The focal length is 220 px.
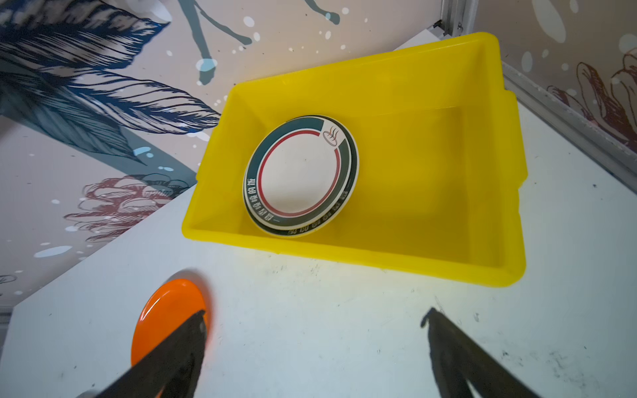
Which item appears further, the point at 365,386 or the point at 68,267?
the point at 68,267

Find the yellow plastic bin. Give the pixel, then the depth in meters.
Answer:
[344,253], 0.211 meters

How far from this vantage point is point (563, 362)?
0.203 meters

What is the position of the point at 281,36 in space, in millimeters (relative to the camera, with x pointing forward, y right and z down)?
(347, -54, -232)

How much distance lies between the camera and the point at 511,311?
0.747 feet

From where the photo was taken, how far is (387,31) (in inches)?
15.57

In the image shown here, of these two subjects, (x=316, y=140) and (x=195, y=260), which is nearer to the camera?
(x=316, y=140)

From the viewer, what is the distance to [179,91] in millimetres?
355

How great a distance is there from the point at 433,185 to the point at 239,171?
0.301m

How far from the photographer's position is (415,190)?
297 mm

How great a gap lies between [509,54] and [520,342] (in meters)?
0.388

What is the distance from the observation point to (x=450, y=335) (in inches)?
3.14

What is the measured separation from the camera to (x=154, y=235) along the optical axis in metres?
0.463

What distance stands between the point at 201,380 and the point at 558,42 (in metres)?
0.639

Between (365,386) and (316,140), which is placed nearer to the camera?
(365,386)

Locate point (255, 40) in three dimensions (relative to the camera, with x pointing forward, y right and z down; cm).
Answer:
(34.0, -9.2, -22.1)

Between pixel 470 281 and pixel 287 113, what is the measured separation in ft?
1.120

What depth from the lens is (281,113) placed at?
1.296 ft
